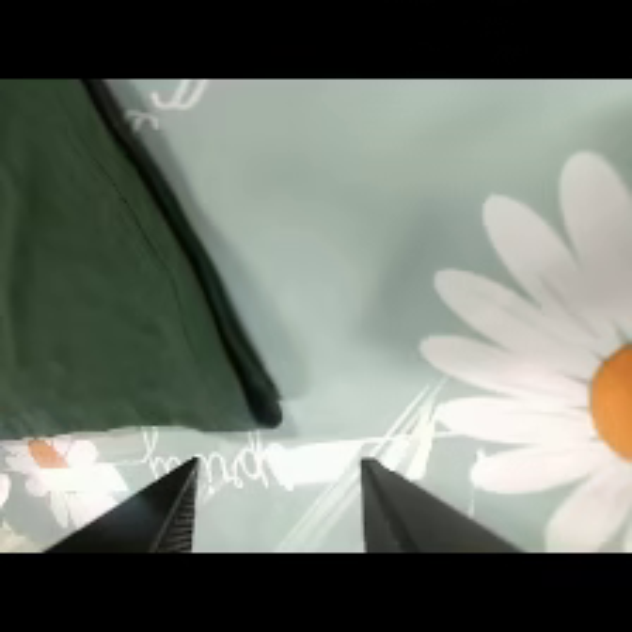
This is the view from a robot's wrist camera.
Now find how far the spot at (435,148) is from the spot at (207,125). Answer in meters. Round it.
0.07 meters

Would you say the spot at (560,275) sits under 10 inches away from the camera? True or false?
true

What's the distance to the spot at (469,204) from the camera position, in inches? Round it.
6 inches

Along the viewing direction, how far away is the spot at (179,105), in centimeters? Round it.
20 centimeters

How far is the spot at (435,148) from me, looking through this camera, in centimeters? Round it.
16 centimeters

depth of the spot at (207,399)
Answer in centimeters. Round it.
26 centimeters

